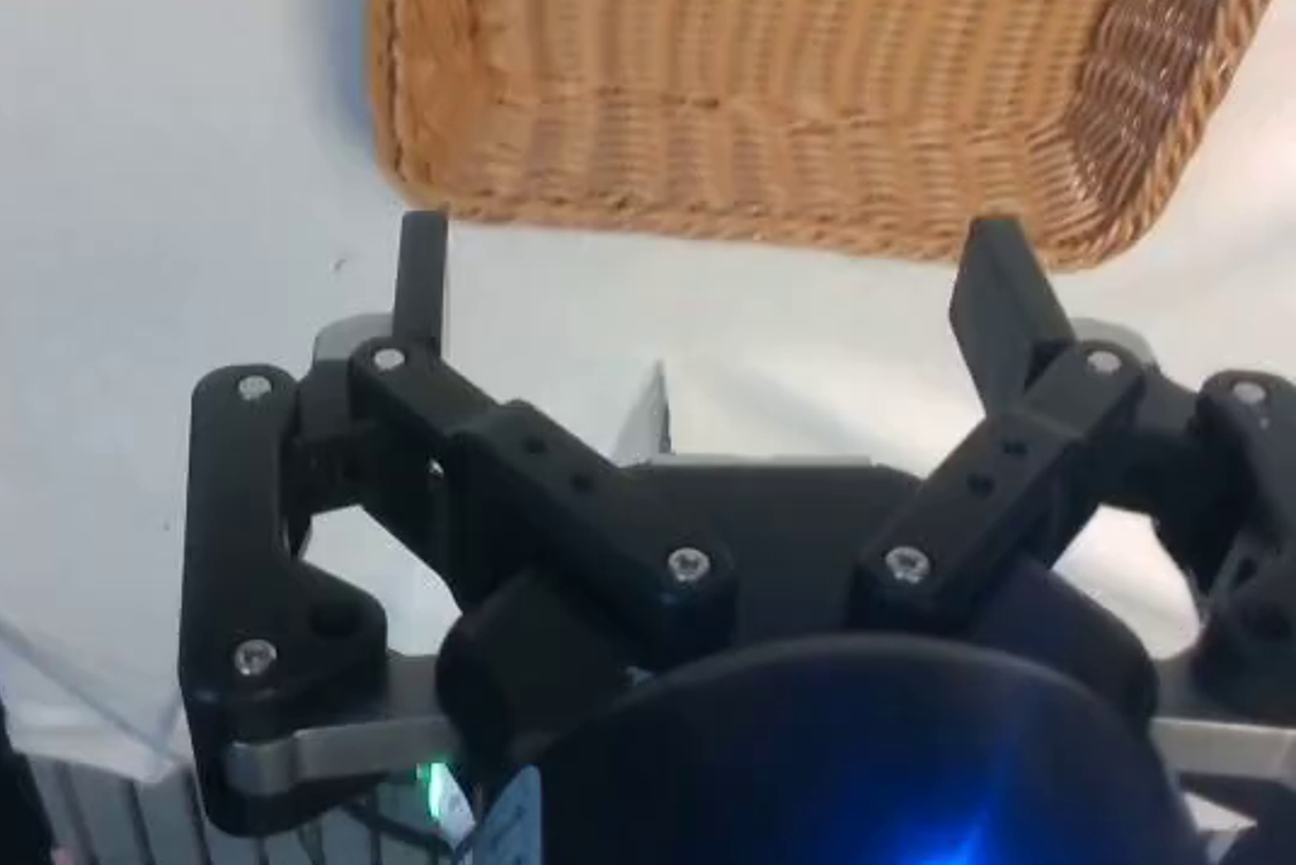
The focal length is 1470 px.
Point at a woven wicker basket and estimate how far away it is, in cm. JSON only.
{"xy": [841, 39], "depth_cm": 56.2}
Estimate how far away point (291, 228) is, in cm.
64.8
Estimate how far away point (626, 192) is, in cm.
57.1
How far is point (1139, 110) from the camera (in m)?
0.547
